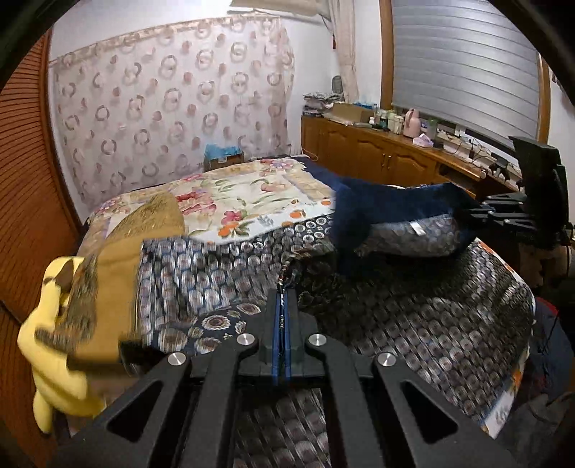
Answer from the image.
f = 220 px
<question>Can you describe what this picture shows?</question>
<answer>A bedroom seen from a gripper's camera, with patterned dark cloth spread over a floral-covered bed, another gripper at the right holding up dark blue fabric, and a wooden cabinet with items on top by the window.</answer>
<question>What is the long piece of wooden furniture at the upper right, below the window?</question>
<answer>It is a brown wooden cabinet.</answer>
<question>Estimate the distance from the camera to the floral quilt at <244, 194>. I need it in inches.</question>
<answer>40.5 in.</answer>
